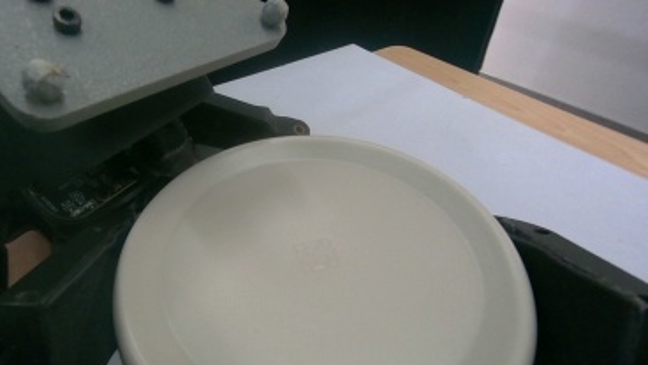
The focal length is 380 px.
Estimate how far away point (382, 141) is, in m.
0.388
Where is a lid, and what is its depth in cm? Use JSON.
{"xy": [323, 295], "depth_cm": 7.1}
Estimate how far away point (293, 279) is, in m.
0.073
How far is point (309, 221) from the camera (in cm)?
8.2
